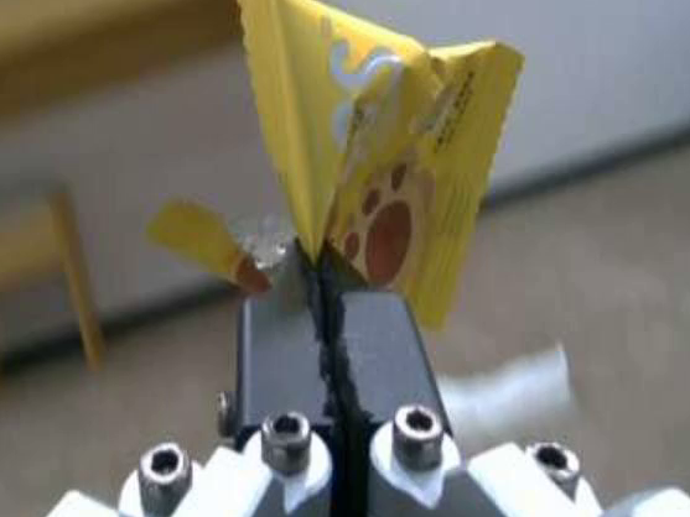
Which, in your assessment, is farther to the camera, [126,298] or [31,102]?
[126,298]

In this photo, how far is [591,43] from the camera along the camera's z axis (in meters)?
2.035

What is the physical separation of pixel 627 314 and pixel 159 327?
4.256 ft

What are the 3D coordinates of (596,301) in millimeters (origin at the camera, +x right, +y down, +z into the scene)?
(578, 77, 1503)

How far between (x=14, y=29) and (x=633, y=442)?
1369 mm

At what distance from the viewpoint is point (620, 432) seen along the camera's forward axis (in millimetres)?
1097

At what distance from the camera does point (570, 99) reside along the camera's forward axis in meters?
2.042

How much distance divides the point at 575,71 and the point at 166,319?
142.6 cm

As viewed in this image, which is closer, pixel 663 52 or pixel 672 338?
pixel 672 338

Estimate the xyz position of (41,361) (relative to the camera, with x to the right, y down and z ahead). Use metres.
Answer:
(-0.976, 0.249, 1.817)

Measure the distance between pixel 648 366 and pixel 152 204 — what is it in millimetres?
1344

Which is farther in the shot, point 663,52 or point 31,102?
point 663,52

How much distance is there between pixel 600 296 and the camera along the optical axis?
1.522 metres

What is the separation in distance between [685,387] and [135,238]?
144.3cm

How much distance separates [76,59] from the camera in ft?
4.741

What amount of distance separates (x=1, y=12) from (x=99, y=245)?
679 millimetres

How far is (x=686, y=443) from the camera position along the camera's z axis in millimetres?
1037

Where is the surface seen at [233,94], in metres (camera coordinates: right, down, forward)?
(-0.351, -0.382, 1.856)

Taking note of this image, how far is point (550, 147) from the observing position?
204.6 cm

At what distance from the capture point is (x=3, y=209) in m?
1.736

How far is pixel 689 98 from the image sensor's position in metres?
2.120
